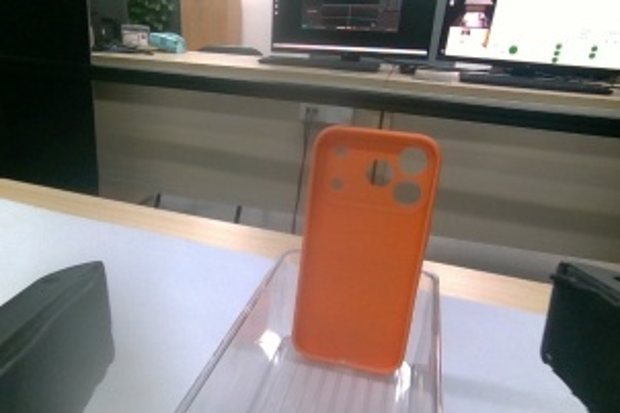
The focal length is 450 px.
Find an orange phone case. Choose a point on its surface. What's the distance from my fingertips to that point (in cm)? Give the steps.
Where the fingertips would meet: pixel (321, 272), depth ~ 11.2 cm
Orange phone case: pixel (376, 167), depth ~ 27.1 cm
Forward = object depth - fingertip depth = 27.1 - 11.2 = 15.9 cm
Right of the fingertips ~ 4.6 cm
Down from the fingertips ~ -5.4 cm
Total distance = sqrt(forward**2 + right**2 + down**2) = sqrt(15.9**2 + 4.6**2 + (-5.4)**2) = 17.4 cm
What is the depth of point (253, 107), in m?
1.500
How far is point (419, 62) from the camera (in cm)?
161.7
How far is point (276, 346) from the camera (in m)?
0.312
